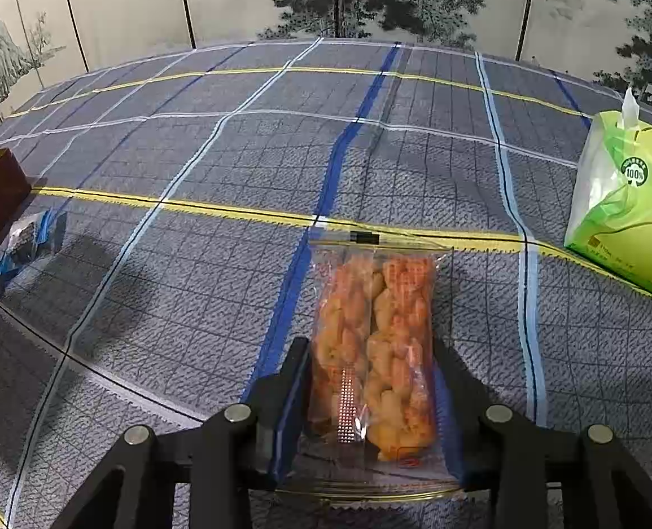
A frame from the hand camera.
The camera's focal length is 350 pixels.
The distance from the camera to pixel (242, 279) is 15.5 centimetres.
The vector from pixel (424, 49) to the orange twisted-cracker bag at pixel (376, 345) has a length of 39.6 centimetres.
The distance between the lens and the orange twisted-cracker bag at pixel (376, 345) is 10.5 centimetres.
A straight line from pixel (242, 279) to pixel (432, 373) would be 9.4 centimetres long.
The camera sees pixel (424, 49) at a depth of 35.5 centimetres.
